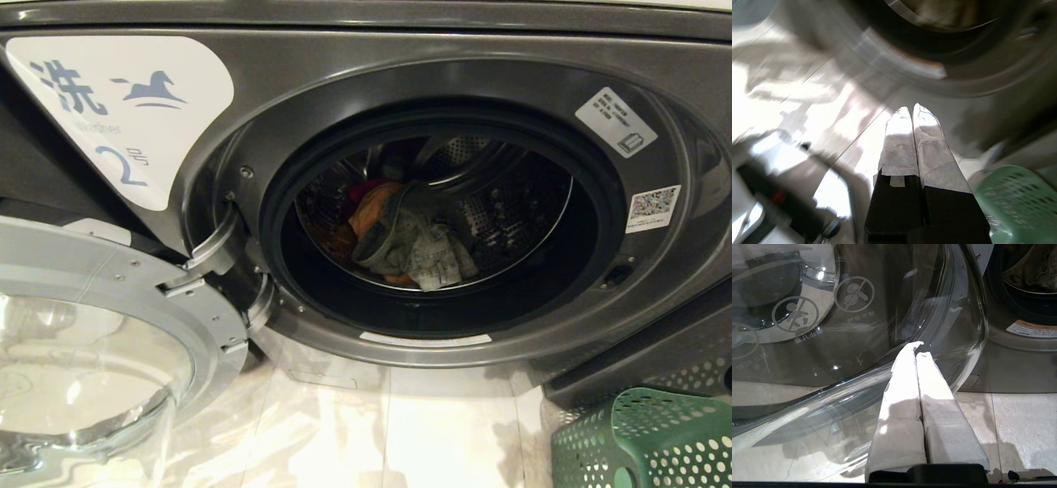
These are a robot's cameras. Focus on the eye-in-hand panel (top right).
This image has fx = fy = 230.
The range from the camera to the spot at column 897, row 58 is 22.8in.
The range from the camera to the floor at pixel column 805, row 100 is 36.2in.
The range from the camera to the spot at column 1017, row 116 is 17.4in.
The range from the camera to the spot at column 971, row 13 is 21.4in.
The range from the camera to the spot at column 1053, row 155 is 16.8in.
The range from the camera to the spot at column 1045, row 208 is 21.5in.
